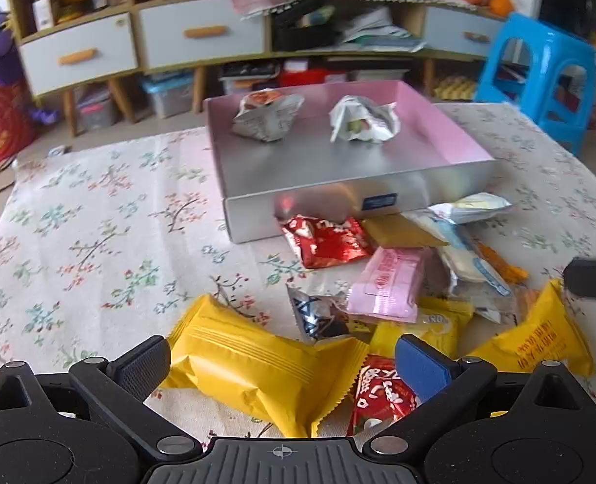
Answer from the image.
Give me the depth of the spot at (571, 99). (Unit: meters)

About 1.278 m.

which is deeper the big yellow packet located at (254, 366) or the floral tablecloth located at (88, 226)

The floral tablecloth.

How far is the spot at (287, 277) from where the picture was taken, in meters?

About 0.267 m.

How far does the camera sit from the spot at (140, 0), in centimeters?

About 82.9 cm.

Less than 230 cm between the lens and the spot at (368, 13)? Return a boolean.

True

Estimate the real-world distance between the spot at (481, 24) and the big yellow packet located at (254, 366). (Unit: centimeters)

About 142.8 cm.

